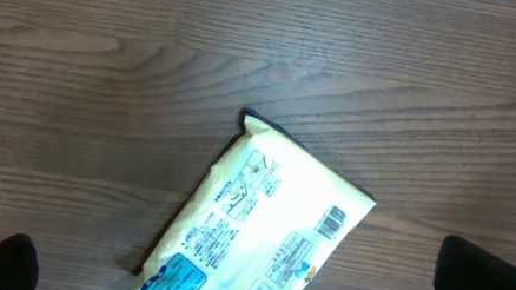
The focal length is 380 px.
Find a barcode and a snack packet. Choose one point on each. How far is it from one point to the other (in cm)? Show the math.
Barcode: at (331, 224), depth ~ 30.9 cm
Snack packet: at (271, 212), depth ~ 31.8 cm
Offset across the image ~ 4.8 cm
Depth offset = 31.8 - 30.9 = 0.9 cm
Straight-line distance = sqrt(offset across the image**2 + depth offset**2) = sqrt(4.8**2 + 0.9**2) = 4.9 cm
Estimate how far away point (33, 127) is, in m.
0.331
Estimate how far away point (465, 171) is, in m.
0.355
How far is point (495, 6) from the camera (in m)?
0.345
